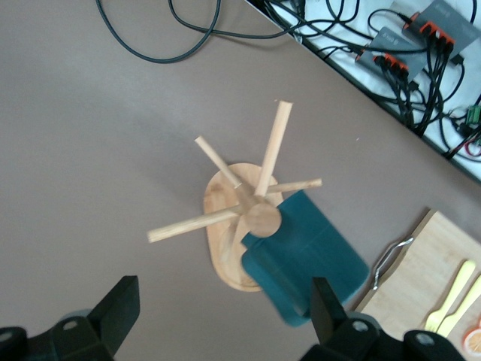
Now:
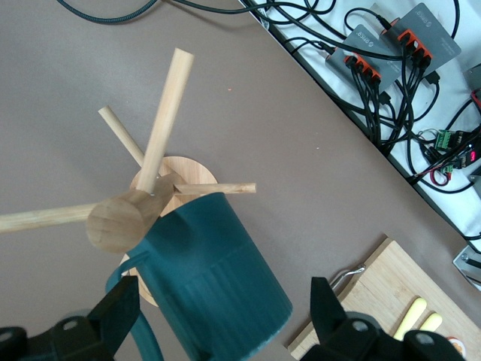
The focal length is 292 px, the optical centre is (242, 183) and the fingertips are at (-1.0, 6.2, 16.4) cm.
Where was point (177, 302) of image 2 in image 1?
[288, 271]
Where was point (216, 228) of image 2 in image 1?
[308, 215]
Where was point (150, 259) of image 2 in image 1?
[266, 243]
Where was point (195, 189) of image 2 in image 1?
[274, 189]
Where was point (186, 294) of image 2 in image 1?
[293, 265]
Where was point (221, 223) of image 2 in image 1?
[310, 212]
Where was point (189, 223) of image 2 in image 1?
[289, 215]
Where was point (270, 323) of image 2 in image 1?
[353, 281]
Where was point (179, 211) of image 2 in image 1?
[282, 207]
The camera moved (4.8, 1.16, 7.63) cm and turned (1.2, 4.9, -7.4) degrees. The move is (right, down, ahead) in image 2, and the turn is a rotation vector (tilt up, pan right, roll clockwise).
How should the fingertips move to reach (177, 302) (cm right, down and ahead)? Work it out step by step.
In image 1: (288, 271)
Lens distortion: small
Corrected for the turn = (288, 271) rotated by (-1.2, -4.9, 7.4) degrees = (251, 281)
Shift in x = 251 - 177 = 74 px
Pixels from centre = 251 - 242 = 9 px
Depth = (focal length * move right - pixels from centre * move ahead) / shift = (292 * 4.8 - 9 * 7.63) / 74 = (1401.6 - 68.67) / 74 = 1332.93 / 74 = 18.0 cm
Right of the camera = (x - centre x) * depth / focal length = (177 - 242) * 18.0 / 292 = -4.0 cm
Down from the camera = (y - centre y) * depth / focal length = (302 - 183) * 18.0 / 292 = 7.3 cm
From the fingertips = (right, down, depth) - fingertips = (-4.0, 7.3, 18.0) - (-1.0, 6.2, 16.4) = (-3.0, 1.1, 1.6) cm
Would the fingertips close on that exact spot? maybe
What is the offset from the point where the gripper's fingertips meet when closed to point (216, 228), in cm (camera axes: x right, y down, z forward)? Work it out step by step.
In image 1: (308, 215)
Lens distortion: small
Corrected for the turn = (308, 215) rotated by (-1.2, -4.9, 7.4) degrees = (277, 227)
Shift in x = 277 - 216 = 61 px
Pixels from centre = 277 - 242 = 35 px
Depth = (focal length * move right - pixels from centre * move ahead) / shift = (292 * 4.8 - 35 * 7.63) / 61 = (1401.6 - 267.05) / 61 = 1134.55 / 61 = 18.6 cm
Right of the camera = (x - centre x) * depth / focal length = (216 - 242) * 18.6 / 292 = -1.7 cm
Down from the camera = (y - centre y) * depth / focal length = (228 - 183) * 18.6 / 292 = 2.9 cm
From the fingertips = (right, down, depth) - fingertips = (-1.7, 2.9, 18.6) - (-1.0, 6.2, 16.4) = (-0.7, -3.3, 2.2) cm
Would the fingertips close on that exact spot? no
